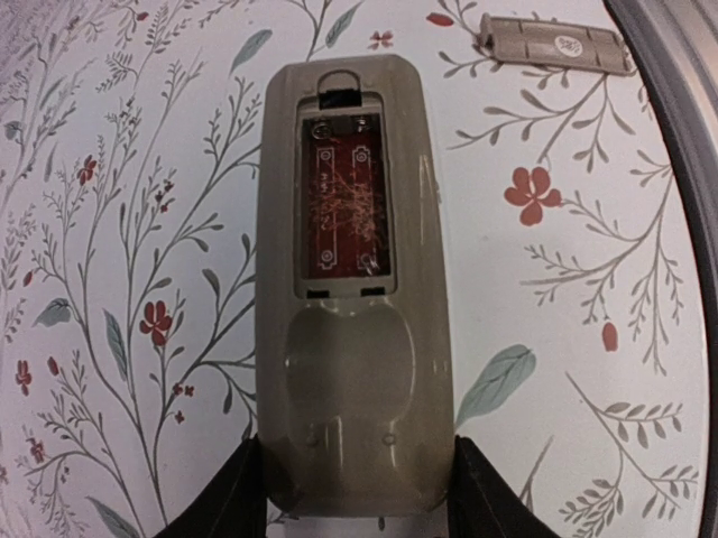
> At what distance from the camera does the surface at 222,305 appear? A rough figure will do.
12 centimetres
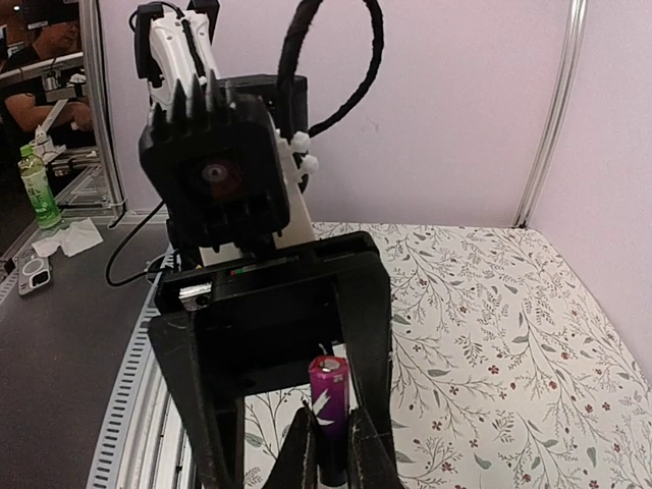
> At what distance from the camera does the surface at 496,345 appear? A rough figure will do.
49 centimetres
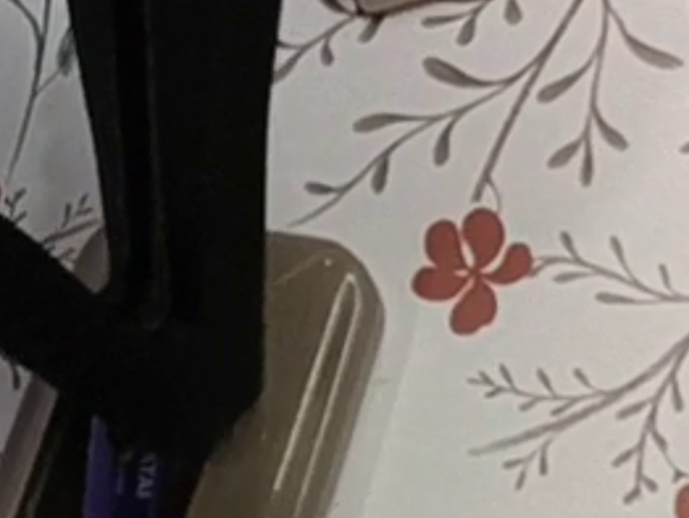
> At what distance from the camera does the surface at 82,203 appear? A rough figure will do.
16 centimetres
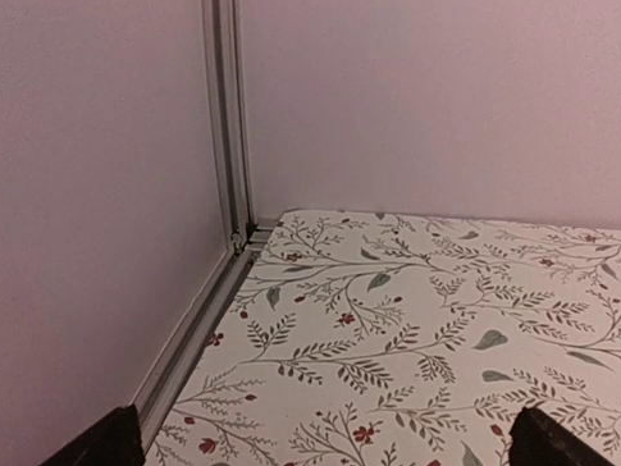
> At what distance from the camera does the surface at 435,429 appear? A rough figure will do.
25 centimetres
